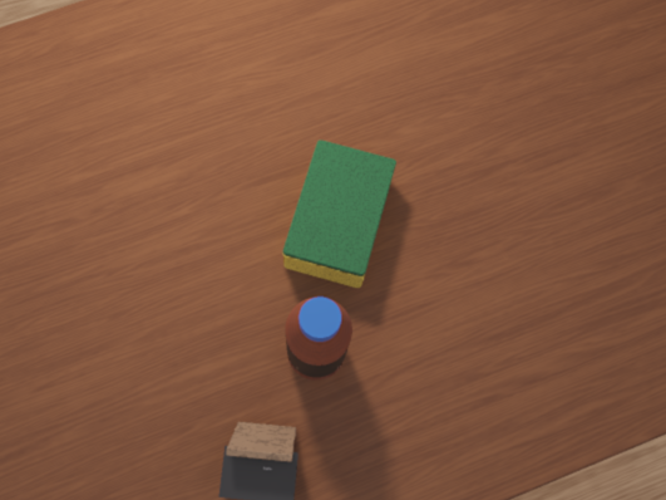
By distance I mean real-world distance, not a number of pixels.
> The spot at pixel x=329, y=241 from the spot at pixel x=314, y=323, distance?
12.5 cm
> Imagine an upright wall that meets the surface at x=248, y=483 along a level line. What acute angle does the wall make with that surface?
90 deg
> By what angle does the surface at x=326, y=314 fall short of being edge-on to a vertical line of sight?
90 deg
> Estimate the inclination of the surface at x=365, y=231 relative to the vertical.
90 deg
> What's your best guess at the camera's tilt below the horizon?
70 deg
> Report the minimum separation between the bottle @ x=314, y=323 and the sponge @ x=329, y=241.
4.0 cm
